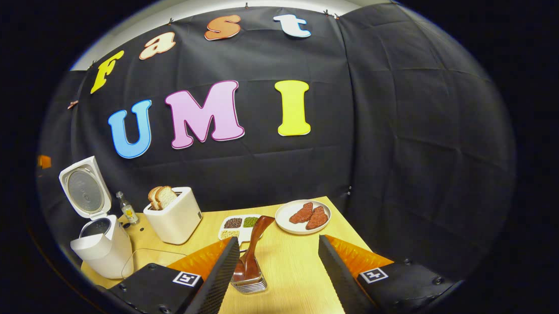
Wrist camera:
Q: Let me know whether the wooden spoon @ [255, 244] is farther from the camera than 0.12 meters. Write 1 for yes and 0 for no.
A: 1
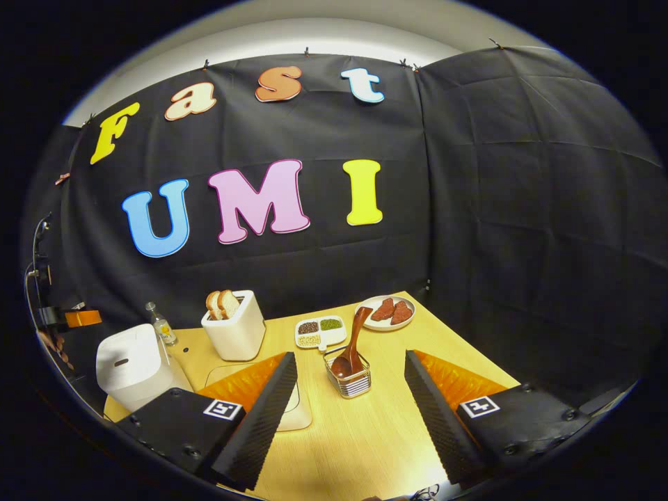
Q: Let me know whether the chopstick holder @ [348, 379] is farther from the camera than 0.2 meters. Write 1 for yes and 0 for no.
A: 1
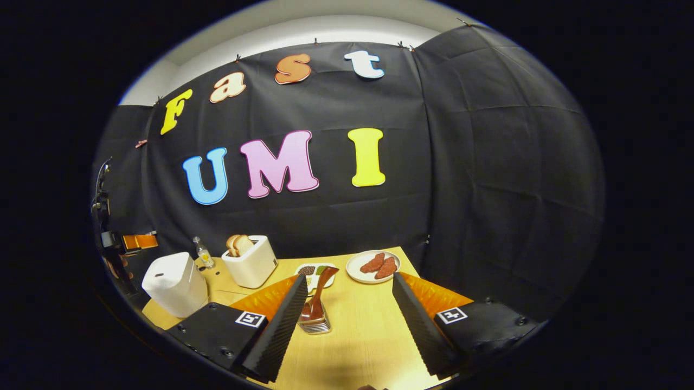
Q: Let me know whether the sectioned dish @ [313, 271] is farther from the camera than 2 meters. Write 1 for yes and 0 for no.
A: 0
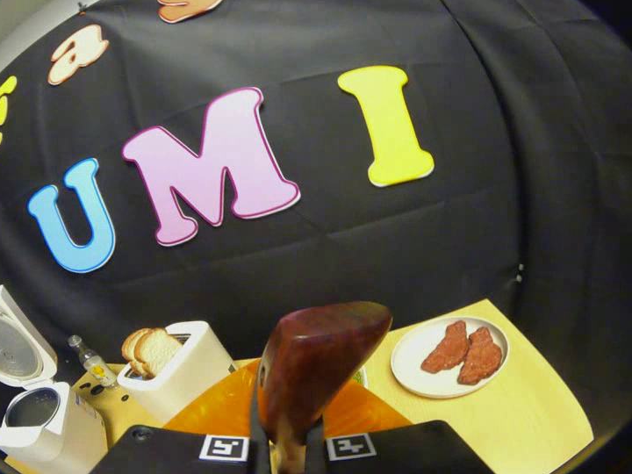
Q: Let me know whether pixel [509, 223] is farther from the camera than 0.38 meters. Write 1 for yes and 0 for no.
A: 1
